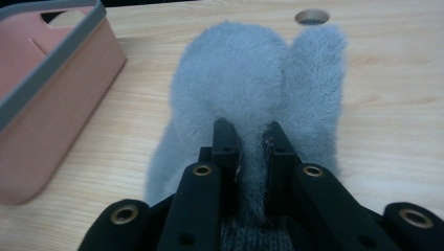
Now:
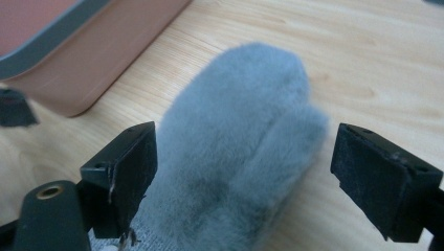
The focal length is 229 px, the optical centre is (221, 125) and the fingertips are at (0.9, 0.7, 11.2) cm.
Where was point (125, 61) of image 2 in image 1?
[73, 130]
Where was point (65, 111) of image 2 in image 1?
[16, 196]
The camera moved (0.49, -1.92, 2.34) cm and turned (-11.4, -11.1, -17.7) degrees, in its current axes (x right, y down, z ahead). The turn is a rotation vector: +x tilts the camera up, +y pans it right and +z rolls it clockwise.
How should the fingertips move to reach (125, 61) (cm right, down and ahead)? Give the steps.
In image 1: (73, 130)
Lens distortion: small
Corrected for the turn = (73, 130) rotated by (11.4, 11.1, 17.7) degrees = (137, 50)
Shift in x = 137 − 125 = 12 px
Pixels from centre = 137 − 221 = -84 px
Depth = (focal length × move right − pixels from centre × move ahead) ÷ shift = (229 × 0.49 − (-84) × 2.34) ÷ 12 = (112.21 − (-196.56)) ÷ 12 = 308.77 ÷ 12 = 25.7 cm
Right of the camera ≈ -11.0 cm
Down from the camera ≈ -7.3 cm
Offset = (right, down, depth) − fingertips = (-11.0, -7.3, 25.7) − (0.9, 0.7, 11.2) = (-11.9, -8.0, 14.5) cm
Between the fingers? no
